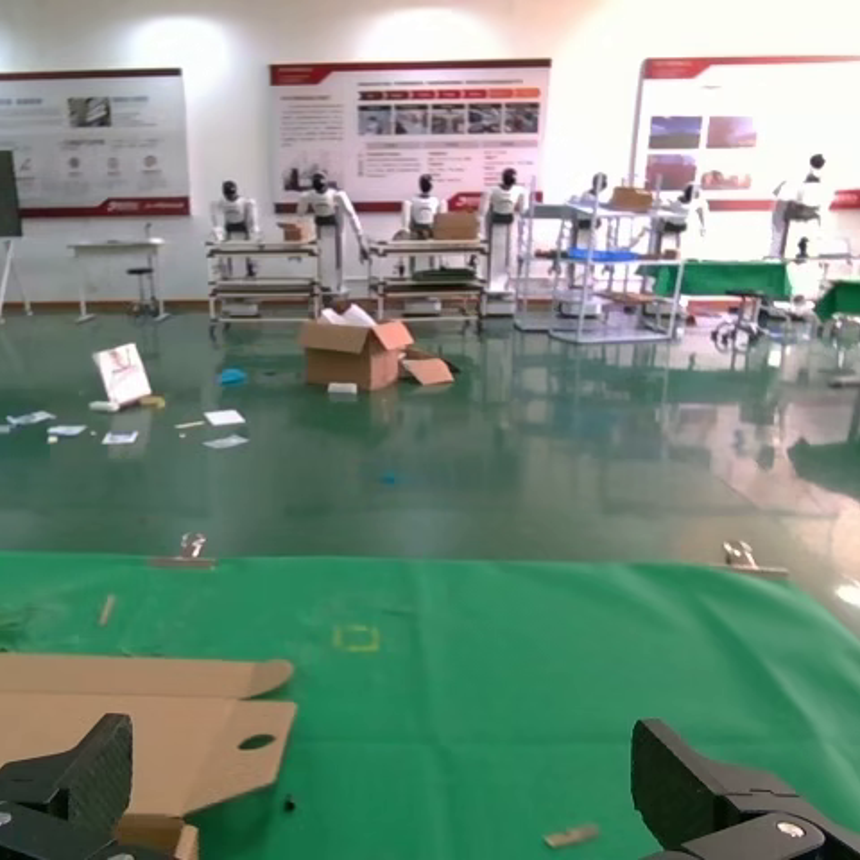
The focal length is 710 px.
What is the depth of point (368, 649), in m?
0.60
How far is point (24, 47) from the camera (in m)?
6.24
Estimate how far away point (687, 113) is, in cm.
615.4
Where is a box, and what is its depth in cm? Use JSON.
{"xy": [343, 353], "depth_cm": 422.6}
